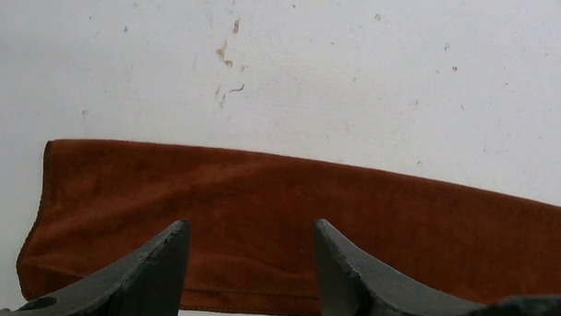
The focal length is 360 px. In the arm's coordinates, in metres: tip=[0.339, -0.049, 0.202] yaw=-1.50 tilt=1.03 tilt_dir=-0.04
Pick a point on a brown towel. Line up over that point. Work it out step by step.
Brown towel: at (478, 245)
Going straight down, the gripper lands at: (223, 228)
Error right in the picture ≈ 0.267 m
Error up in the picture ≈ -0.017 m
Picture right, in the arm's axes = (cos(yaw), sin(yaw)) = (cos(-1.50), sin(-1.50)) = (0.071, -0.997)
Picture up, in the arm's axes = (-sin(yaw), cos(yaw)) = (0.997, 0.071)
Move = error right × picture right + error up × picture up = 0.267 × (0.071, -0.997) + (-0.017) × (0.997, 0.071) = (0.002, -0.267) m
New position = tip + move = (0.339, -0.049) + (0.002, -0.267) = (0.341, -0.316) m
Length of the move = √(0.002² + (-0.267)²) = 0.267 m
Already lined up (within 0.02 m)? 0.267 ≥ 0.02, so no
